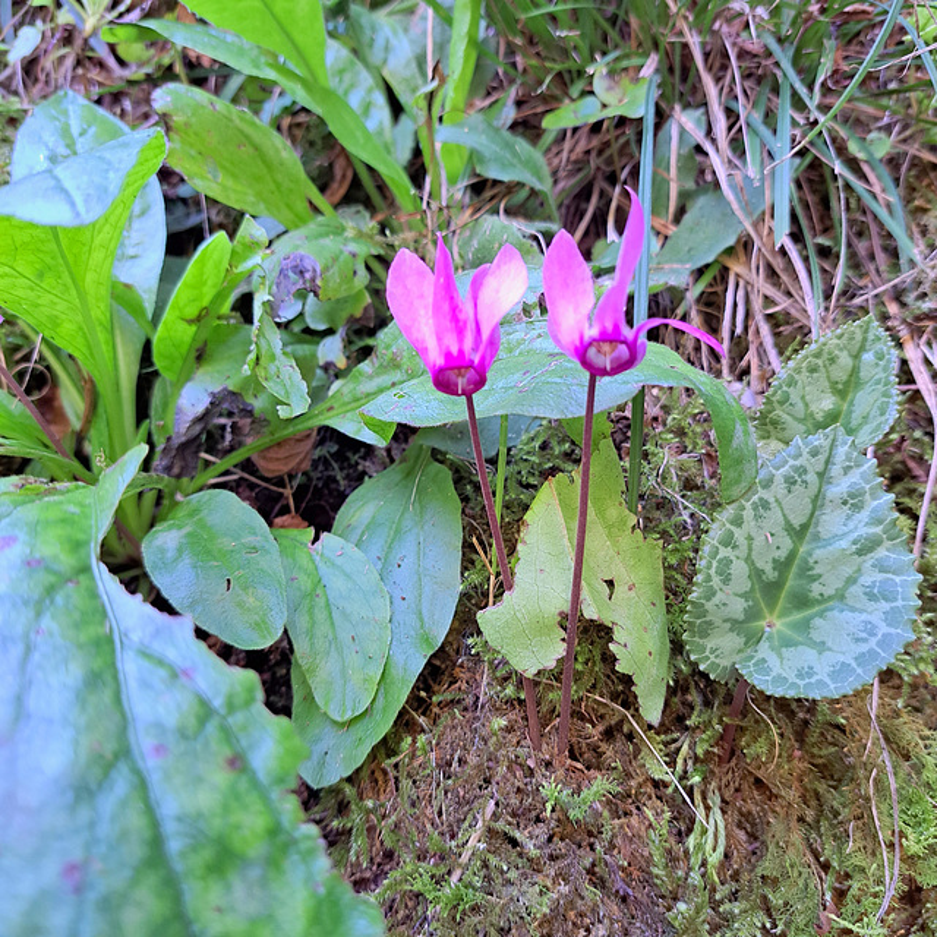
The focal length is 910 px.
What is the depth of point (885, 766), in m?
0.21
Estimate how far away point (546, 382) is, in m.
0.20
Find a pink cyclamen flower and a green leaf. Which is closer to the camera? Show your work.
Pink cyclamen flower: pixel (608, 315), depth ≈ 15.7 cm
Green leaf: pixel (536, 390), depth ≈ 19.6 cm
Depths: 15.7 < 19.6
Closer to the camera: pink cyclamen flower
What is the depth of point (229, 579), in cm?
22.0
